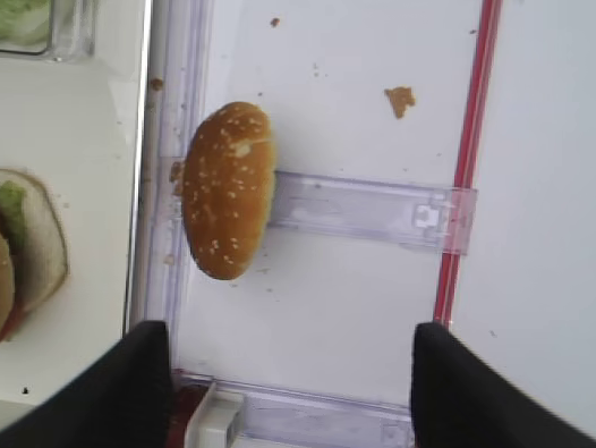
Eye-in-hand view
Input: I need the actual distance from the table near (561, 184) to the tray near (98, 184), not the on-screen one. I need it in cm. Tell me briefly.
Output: About 27.1cm, straight-line.
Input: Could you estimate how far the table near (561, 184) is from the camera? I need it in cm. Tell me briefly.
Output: Looks like 31.1cm.
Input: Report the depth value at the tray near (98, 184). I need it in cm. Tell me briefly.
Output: It's 34.0cm away.
